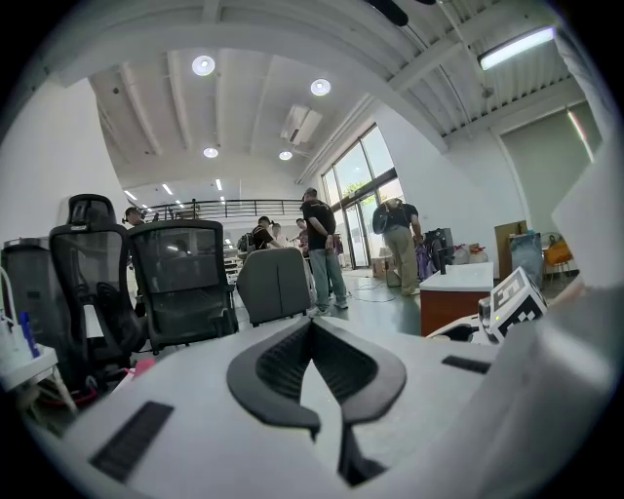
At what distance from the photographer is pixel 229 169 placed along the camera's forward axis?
4981 mm

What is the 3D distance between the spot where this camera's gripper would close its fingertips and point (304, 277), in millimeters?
773

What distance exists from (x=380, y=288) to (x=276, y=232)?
2.34 meters

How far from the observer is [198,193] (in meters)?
4.53

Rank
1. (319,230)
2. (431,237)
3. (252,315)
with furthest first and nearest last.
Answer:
(431,237) → (319,230) → (252,315)

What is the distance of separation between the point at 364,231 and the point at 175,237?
509.1cm

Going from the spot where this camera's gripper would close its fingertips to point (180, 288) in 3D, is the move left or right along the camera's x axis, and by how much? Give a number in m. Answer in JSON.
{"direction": "left", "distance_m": 0.667}

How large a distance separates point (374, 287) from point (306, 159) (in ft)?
20.59

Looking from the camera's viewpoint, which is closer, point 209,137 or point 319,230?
point 319,230

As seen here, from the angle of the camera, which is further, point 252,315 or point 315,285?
point 315,285

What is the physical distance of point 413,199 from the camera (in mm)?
2922

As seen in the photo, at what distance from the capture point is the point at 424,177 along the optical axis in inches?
102.12

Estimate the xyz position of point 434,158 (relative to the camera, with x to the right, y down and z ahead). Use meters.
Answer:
(2.600, -1.879, 2.286)

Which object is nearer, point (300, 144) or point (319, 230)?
point (319, 230)

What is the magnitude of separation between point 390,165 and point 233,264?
6314 mm

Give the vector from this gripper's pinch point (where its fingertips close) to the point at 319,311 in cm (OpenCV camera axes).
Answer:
(8.5, 73.4, 158.6)

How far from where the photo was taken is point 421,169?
2.59m

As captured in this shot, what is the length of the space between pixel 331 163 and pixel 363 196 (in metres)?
2.17

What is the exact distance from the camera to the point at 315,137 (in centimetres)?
506.7

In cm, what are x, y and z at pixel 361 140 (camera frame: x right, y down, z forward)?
(169.6, -363.3, 424.2)

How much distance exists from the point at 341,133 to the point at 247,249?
486.7 cm

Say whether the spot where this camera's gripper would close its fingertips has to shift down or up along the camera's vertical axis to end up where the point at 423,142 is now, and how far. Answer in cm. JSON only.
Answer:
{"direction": "up", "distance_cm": 236.5}

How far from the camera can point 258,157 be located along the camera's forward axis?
550.4cm

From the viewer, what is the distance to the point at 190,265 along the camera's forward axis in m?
0.59

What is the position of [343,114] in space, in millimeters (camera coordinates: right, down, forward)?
(1027, -4252, 3704)

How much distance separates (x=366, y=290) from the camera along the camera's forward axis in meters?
2.53

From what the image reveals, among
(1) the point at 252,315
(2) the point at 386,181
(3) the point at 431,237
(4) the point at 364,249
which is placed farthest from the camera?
(4) the point at 364,249
